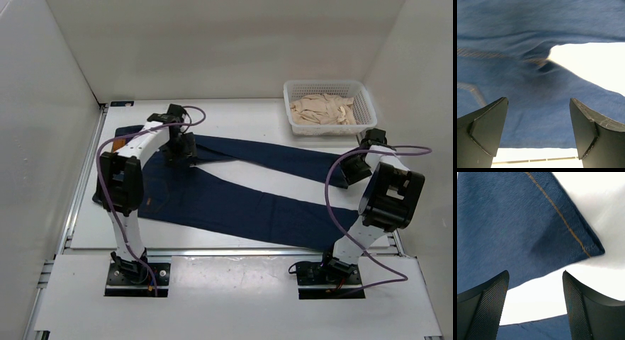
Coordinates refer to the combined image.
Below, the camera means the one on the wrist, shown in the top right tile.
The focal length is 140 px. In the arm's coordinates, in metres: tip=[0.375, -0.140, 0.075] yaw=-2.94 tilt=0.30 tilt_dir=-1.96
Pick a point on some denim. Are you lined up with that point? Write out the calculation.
Denim: pixel (503, 70)
Spot straight below the gripper: (532, 73)
Error right in the image ≈ -0.038 m
Error up in the image ≈ 0.008 m
Image right, in the arm's axes = (cos(yaw), sin(yaw)) = (cos(-2.94), sin(-2.94)) = (-0.980, -0.200)
Image up, in the arm's axes = (-sin(yaw), cos(yaw)) = (0.200, -0.980)
Move = error right · image right + error up · image up = -0.038 · (-0.980, -0.200) + 0.008 · (0.200, -0.980) = (0.039, 0.000) m
New position = tip + move = (0.375, -0.140) + (0.039, 0.000) = (0.414, -0.140) m
Distance to move = √(0.039² + 0.000²) = 0.039 m
Lined up (within 0.02 m)? 0.039 ≥ 0.02, so no
